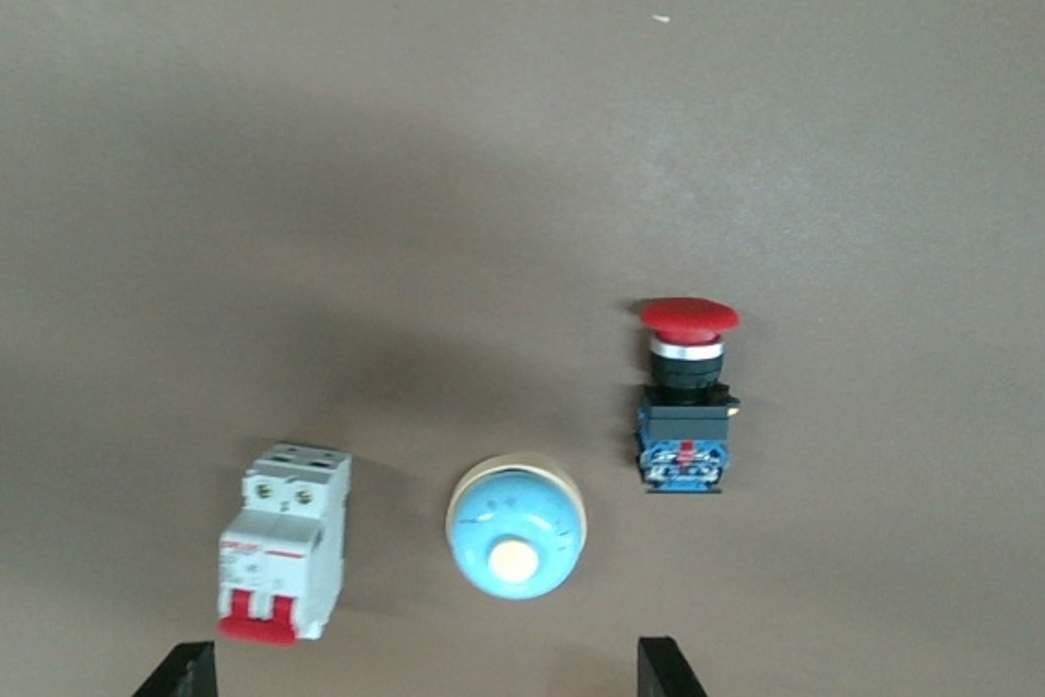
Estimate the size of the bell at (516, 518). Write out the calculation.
True size ≈ 6.3 cm
Edge pixels: (516, 455), (516, 599)
Size in the image = 599 - 455 = 144 px
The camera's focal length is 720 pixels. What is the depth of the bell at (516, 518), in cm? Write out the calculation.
Distance from the camera = focal length × true size / size in the image = 720 × 6.3 / 144 = 31.5 cm
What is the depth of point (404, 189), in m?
0.30
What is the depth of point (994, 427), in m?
0.31
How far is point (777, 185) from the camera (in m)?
0.29
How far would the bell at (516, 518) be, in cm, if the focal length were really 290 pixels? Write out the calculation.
Distance from the camera = focal length × true size / size in the image = 290 × 6.3 / 144 = 12.7 cm
